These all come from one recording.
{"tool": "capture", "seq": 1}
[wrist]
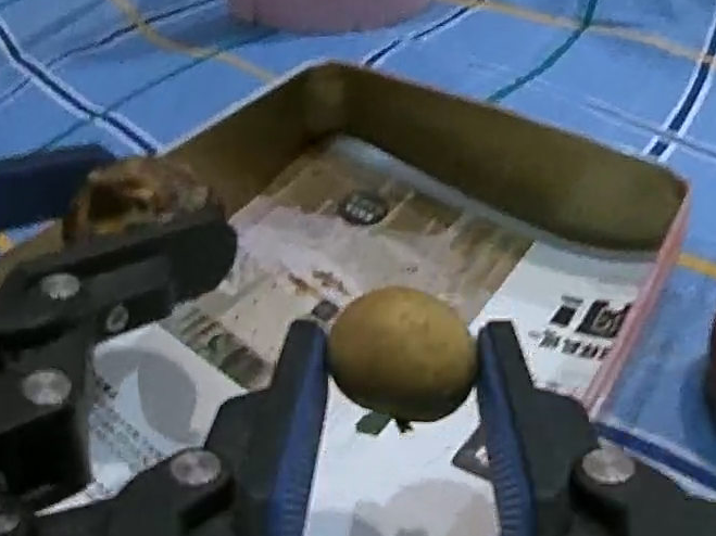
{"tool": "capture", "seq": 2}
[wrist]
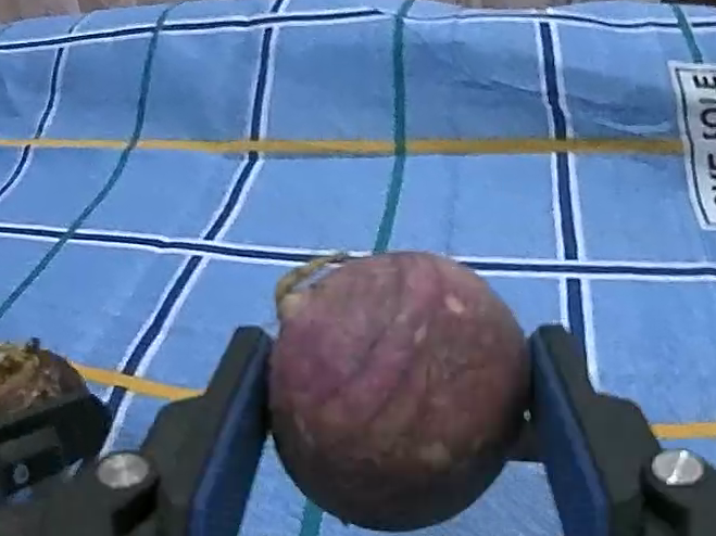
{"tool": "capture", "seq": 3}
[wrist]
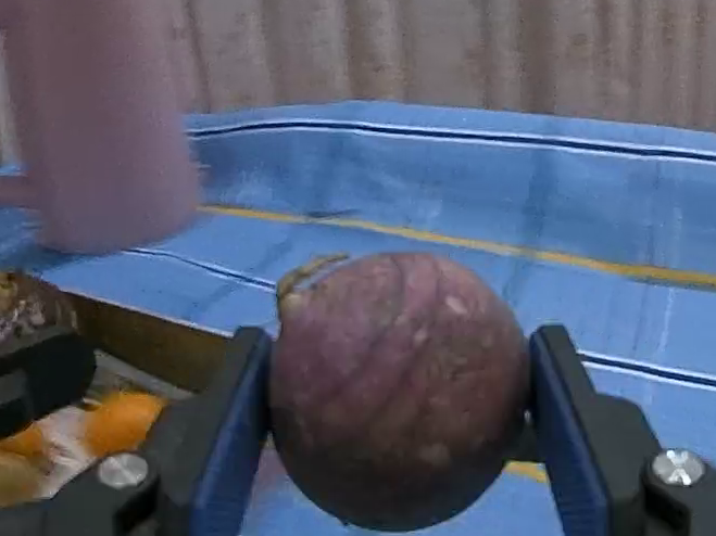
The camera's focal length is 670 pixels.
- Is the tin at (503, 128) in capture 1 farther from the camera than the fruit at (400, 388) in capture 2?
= Yes.
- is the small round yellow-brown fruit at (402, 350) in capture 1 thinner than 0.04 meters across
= Yes.
